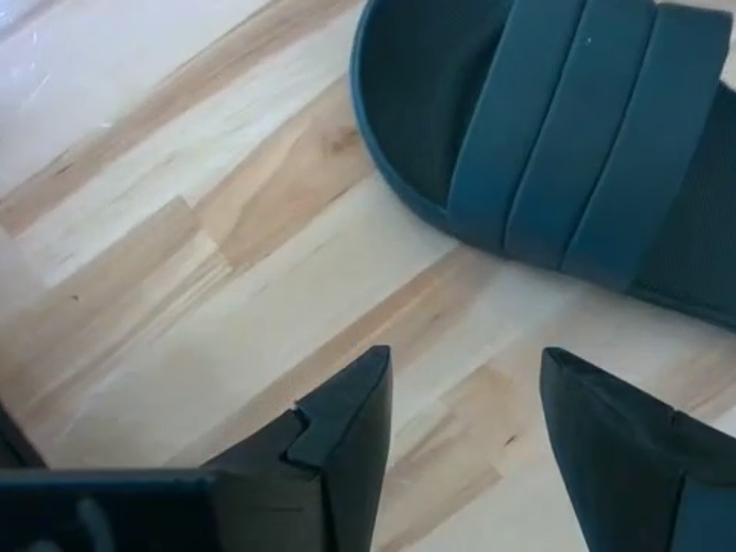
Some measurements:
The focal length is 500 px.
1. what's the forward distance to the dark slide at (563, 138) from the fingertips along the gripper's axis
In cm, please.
6.2 cm along the approach axis.
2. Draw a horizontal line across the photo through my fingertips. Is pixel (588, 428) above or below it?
In the photo, pixel (588, 428) is below the fingertips.
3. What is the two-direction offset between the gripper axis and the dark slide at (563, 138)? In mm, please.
You'd move 33 mm to the right and 44 mm up.
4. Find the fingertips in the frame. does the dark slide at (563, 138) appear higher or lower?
In the frame, the dark slide at (563, 138) appears higher than the fingertips.
